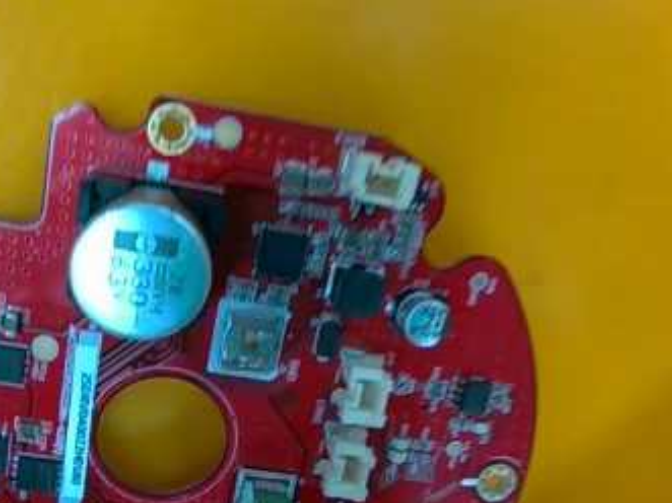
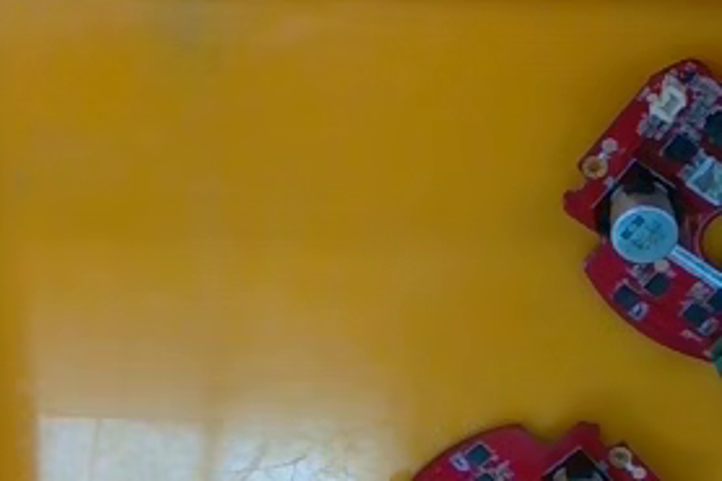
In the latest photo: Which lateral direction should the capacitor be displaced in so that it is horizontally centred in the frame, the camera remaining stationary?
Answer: left
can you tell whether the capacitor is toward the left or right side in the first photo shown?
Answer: left
